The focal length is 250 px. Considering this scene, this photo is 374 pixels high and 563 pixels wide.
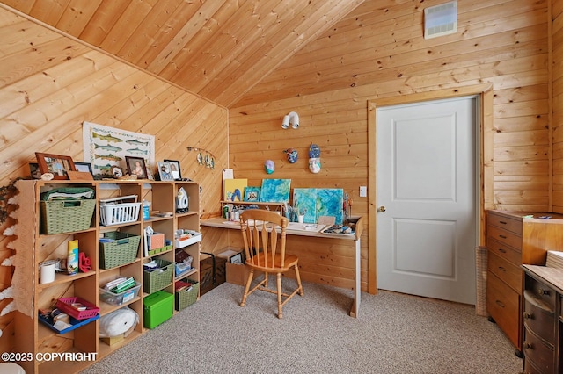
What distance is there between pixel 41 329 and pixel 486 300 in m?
3.34

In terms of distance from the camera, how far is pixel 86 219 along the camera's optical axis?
1625 millimetres

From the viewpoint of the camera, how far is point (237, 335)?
1.93 meters

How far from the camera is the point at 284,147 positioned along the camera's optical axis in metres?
3.11

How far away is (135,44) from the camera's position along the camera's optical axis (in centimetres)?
200

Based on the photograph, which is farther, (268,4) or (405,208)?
(405,208)

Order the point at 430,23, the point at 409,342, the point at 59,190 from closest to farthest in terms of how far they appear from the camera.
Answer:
1. the point at 59,190
2. the point at 409,342
3. the point at 430,23

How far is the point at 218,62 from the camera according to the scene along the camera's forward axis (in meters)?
2.56

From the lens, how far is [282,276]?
309 centimetres

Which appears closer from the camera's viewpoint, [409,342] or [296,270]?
[409,342]

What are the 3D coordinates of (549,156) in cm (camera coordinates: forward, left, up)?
(201, -217, 25)

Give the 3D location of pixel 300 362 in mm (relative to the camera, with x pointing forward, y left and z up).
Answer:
(1658, -126, -1168)

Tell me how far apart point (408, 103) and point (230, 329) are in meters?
2.65

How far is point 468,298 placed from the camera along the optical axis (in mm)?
2355

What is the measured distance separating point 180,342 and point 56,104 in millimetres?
1922

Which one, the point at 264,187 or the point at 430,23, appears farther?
the point at 264,187

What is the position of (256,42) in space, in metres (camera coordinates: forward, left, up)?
(2.51, 0.25, 1.46)

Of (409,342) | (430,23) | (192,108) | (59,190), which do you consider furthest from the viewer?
(192,108)

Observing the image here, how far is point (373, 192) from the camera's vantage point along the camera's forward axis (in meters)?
2.62

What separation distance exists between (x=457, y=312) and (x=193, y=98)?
3424mm

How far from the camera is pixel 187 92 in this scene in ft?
9.10

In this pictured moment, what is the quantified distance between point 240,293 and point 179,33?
251cm

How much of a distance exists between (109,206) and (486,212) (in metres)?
3.07
